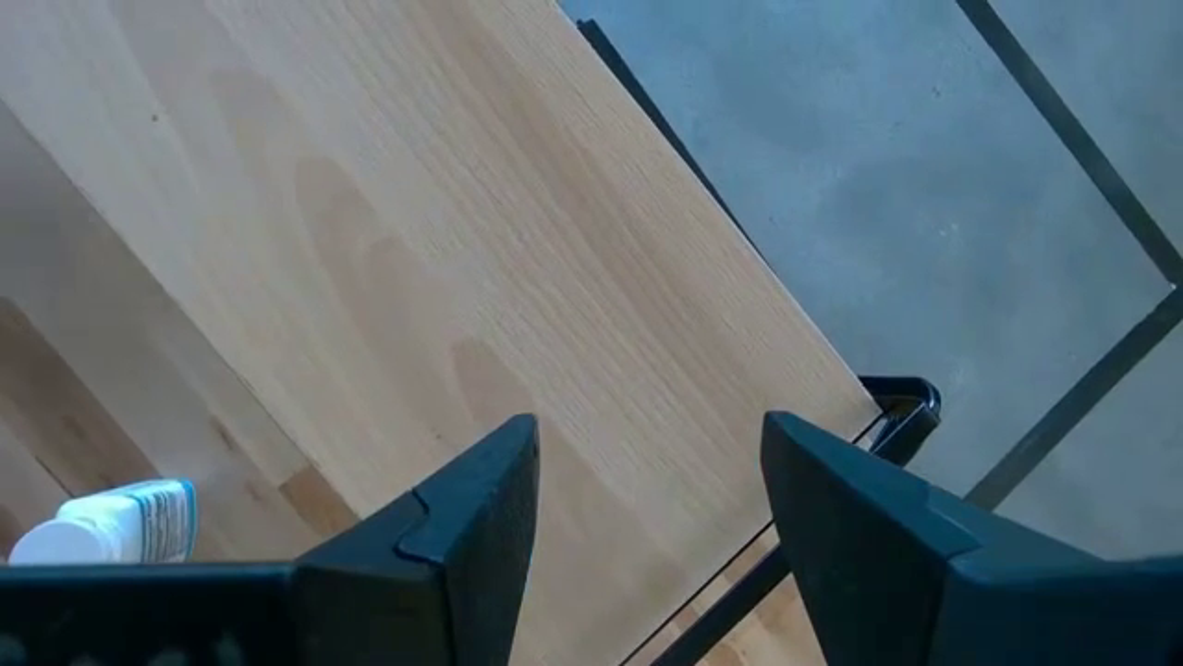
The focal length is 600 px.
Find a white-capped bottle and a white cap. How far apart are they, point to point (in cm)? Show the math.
White-capped bottle: at (130, 526), depth ≈ 29.2 cm
White cap: at (71, 539), depth ≈ 26.9 cm
Gap across the image ≈ 0.9 cm
Depth gap = 29.2 - 26.9 = 2.3 cm
Straight-line distance = √(gap across the image² + depth gap²) = √(0.9² + 2.3²) = 2.5 cm
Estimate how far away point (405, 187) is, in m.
0.243
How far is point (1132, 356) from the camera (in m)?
1.472
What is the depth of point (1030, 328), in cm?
142.6
